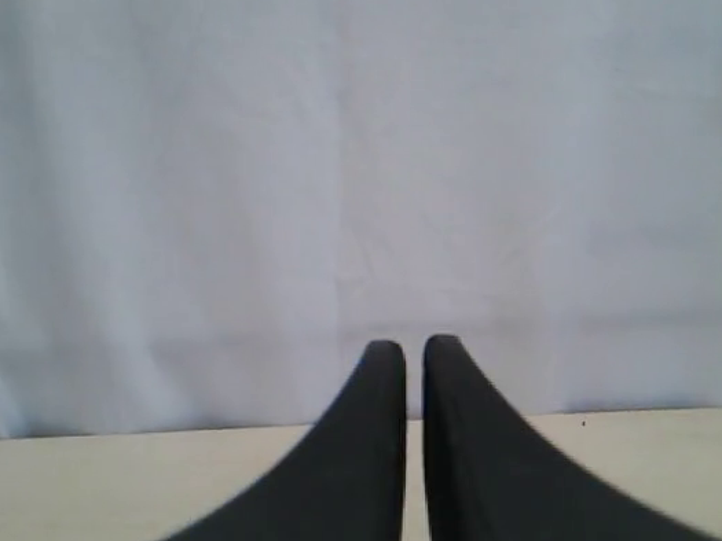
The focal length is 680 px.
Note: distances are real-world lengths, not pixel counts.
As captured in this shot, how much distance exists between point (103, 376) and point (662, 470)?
61.2 centimetres

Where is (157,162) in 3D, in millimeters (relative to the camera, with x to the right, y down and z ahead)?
(-215, -115, 723)

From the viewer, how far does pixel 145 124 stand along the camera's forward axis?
710mm

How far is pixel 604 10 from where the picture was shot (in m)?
0.631

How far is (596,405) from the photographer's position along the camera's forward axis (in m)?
0.768

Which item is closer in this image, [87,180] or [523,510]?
[523,510]

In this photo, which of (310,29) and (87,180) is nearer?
(310,29)

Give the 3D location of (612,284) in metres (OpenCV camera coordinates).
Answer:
(0.269, 0.015, 0.720)

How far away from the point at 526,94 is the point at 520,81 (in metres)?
0.014

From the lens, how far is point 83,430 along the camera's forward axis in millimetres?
843

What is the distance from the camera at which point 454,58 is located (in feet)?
2.157

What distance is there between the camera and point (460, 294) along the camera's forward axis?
29.14 inches

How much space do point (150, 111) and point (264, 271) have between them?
8.07 inches

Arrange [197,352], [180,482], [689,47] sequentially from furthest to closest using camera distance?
[197,352] > [180,482] > [689,47]

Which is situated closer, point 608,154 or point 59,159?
point 608,154

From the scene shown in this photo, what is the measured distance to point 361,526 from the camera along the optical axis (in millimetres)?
63

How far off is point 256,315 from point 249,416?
130mm

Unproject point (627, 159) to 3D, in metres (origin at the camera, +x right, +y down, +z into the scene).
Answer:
(0.270, -0.112, 0.675)

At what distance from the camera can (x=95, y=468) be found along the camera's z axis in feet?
2.511

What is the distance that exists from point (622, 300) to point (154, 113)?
0.532 meters

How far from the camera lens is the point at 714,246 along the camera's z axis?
695 mm

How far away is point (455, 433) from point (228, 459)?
28.02 inches

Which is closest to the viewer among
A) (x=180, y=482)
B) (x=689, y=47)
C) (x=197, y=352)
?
(x=689, y=47)
